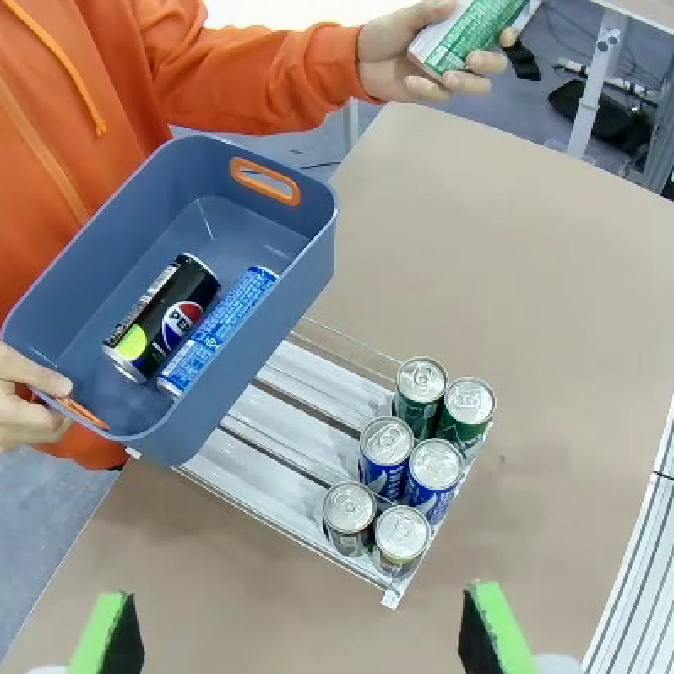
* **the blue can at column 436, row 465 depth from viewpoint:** 561 millimetres
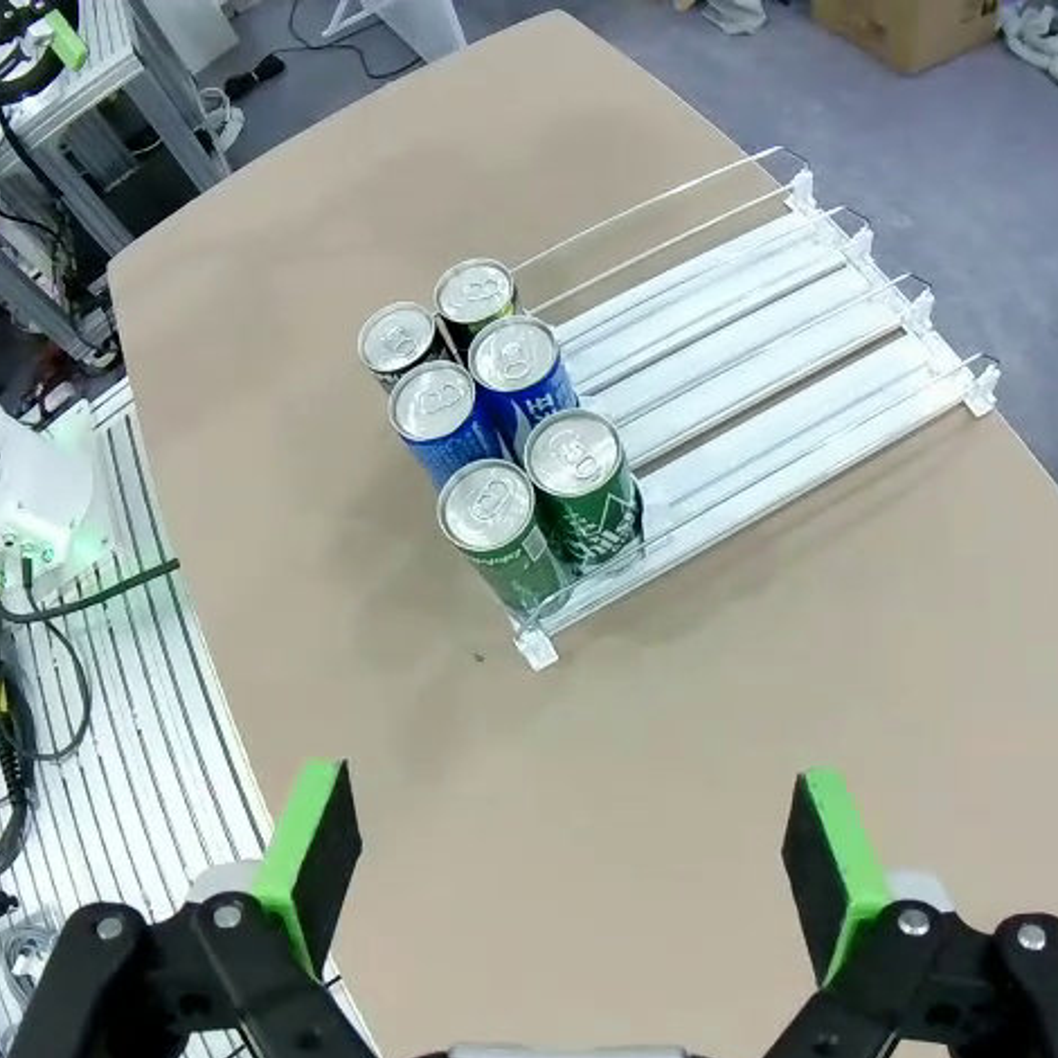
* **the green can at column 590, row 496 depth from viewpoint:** 413 millimetres
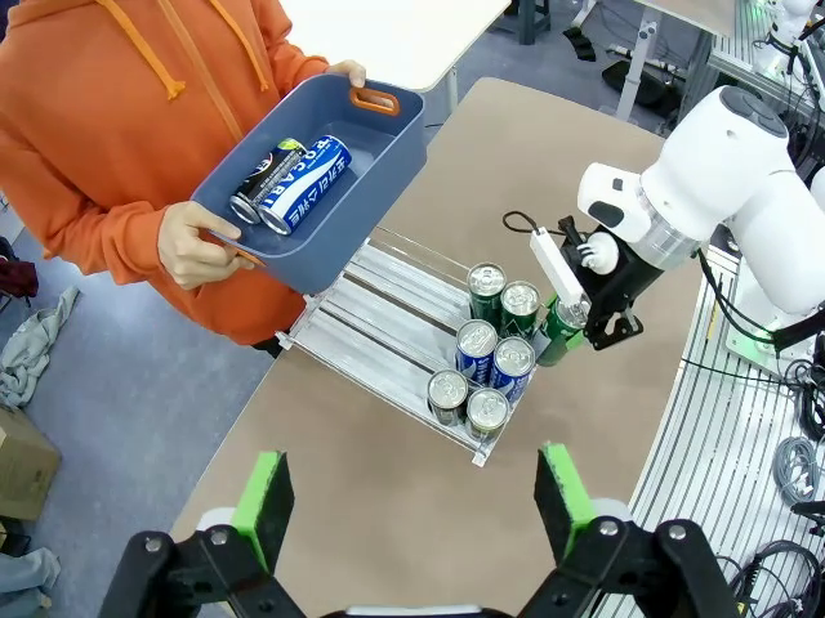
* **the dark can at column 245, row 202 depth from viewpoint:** 526 millimetres
